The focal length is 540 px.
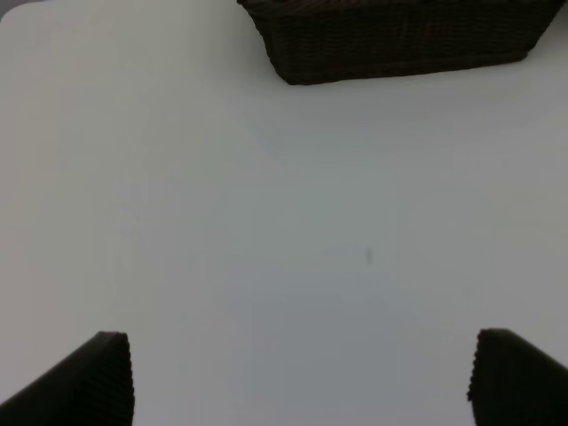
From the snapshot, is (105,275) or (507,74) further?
(507,74)

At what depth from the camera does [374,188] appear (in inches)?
17.11

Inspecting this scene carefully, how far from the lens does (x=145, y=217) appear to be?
0.430 m

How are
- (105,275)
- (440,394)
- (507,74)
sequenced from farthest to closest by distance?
(507,74), (105,275), (440,394)

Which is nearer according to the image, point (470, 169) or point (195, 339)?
point (195, 339)

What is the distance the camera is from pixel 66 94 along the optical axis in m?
0.518

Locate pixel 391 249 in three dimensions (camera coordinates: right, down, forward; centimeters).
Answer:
(8.0, 2.9, 40.2)

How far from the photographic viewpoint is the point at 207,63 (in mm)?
533

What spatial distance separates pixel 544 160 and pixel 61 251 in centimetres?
38.8

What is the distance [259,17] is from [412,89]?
0.158m

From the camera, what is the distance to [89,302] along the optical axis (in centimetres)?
39.0

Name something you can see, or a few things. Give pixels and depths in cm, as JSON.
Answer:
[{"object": "dark basket", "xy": [399, 40], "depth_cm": 46.5}]

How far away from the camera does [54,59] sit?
0.549m

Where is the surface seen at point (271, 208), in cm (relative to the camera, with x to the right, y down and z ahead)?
(-1.0, -0.2, 42.9)

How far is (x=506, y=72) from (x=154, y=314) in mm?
376

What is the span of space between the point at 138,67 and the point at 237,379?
0.329 meters

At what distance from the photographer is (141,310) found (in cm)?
38.4

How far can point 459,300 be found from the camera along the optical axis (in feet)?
1.231
